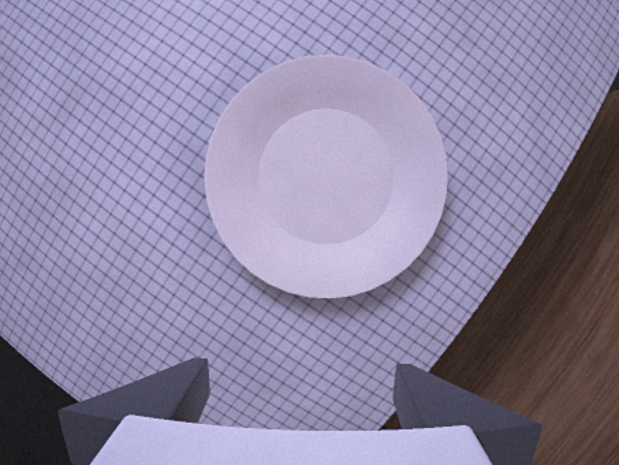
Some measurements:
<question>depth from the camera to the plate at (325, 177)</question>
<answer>About 40.8 centimetres.</answer>
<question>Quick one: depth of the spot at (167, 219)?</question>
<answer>About 41.4 centimetres.</answer>
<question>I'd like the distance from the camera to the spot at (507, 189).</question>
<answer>About 41.8 centimetres.</answer>
